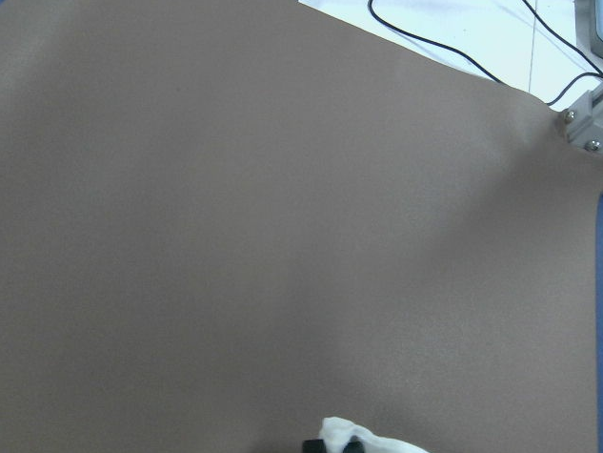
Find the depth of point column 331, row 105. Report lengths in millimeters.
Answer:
It's roughly 280 millimeters from the lens.
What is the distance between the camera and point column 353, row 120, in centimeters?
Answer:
Roughly 27.8 centimeters.
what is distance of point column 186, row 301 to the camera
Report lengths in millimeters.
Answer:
Depth: 204 millimeters.
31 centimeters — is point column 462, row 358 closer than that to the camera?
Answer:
yes
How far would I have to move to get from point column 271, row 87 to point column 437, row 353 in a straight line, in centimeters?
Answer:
~18.1 centimeters
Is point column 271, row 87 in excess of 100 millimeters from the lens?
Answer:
yes
